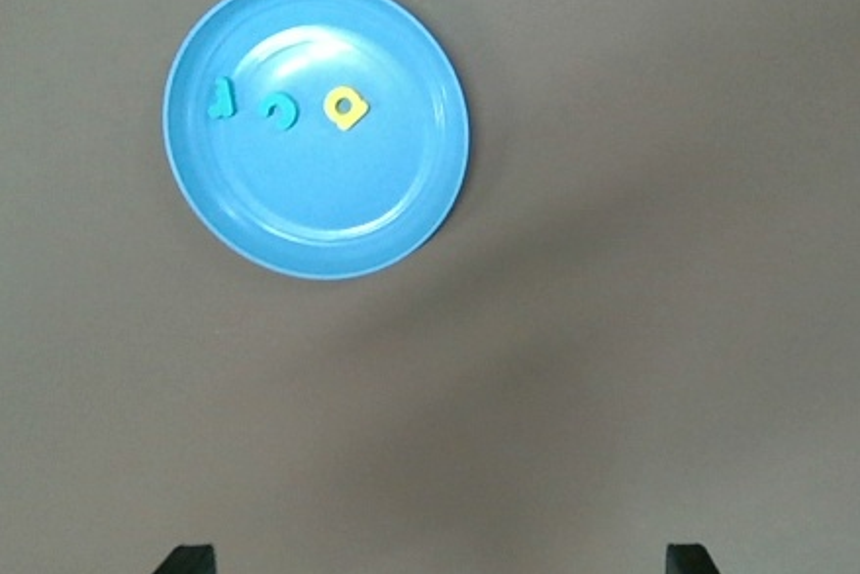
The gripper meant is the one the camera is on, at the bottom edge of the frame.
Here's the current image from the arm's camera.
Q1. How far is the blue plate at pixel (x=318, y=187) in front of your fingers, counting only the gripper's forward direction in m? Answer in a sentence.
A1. The along-axis distance from the fingertips to the blue plate at pixel (x=318, y=187) works out to 0.369m.

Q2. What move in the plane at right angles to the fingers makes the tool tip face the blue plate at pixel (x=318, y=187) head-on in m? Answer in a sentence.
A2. Aligning the claw with the blue plate at pixel (x=318, y=187) in the tool frame takes 0.110m left and 0.090m up.

